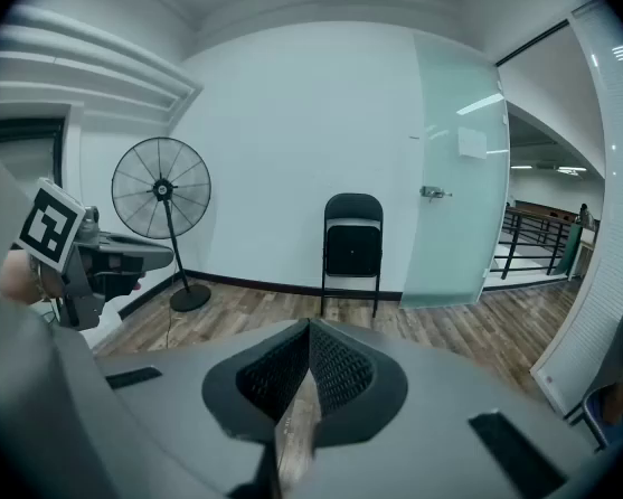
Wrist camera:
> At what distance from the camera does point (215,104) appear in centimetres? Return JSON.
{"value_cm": 110.5}
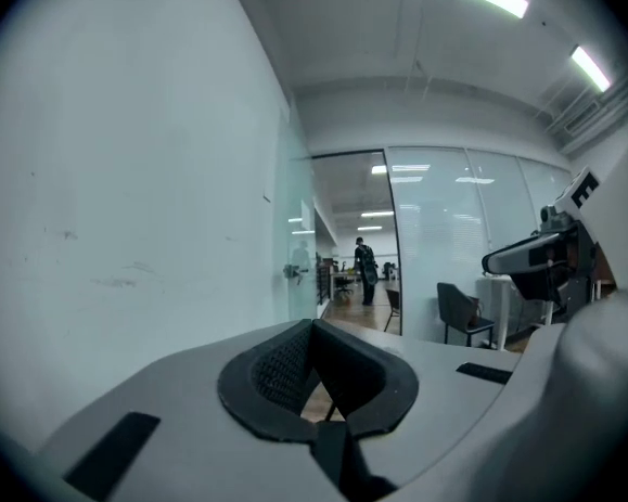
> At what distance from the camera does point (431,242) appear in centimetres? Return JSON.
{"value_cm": 152.1}
